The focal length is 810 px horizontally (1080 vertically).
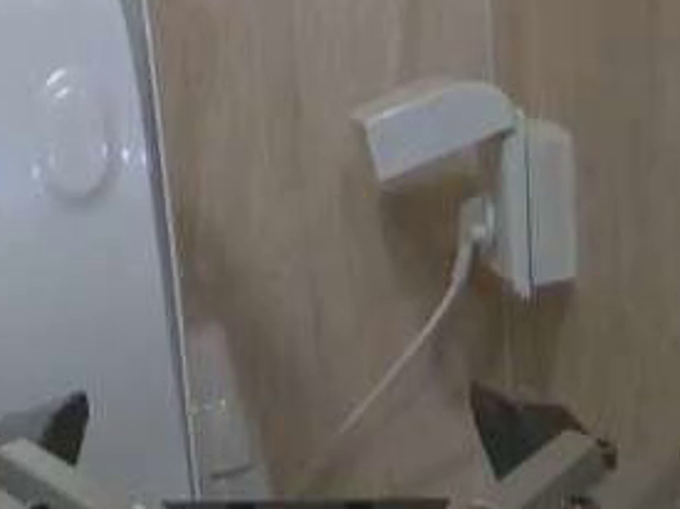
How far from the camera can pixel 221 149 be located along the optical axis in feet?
2.325

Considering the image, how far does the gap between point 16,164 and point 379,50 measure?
43.0 cm

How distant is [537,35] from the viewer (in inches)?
25.69

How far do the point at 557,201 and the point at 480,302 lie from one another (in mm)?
141

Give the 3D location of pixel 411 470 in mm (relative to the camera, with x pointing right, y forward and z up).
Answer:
(63, 747, -145)

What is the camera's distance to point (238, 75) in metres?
0.708

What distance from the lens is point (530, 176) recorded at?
2.040 ft

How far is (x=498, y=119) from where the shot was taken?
0.617m

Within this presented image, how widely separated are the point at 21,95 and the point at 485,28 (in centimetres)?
48.7

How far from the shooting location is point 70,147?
35.1 centimetres

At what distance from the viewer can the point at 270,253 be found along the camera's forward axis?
28.34 inches

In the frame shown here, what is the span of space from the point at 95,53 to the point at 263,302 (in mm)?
376

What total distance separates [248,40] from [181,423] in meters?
0.402

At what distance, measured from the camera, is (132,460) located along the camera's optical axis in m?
0.356

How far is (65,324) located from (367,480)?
445mm

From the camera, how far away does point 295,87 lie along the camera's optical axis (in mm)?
715

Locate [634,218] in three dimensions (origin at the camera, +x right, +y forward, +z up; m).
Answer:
(0.191, 0.543, 0.019)

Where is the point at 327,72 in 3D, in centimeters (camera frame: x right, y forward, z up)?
(-1.1, 71.9, 12.4)
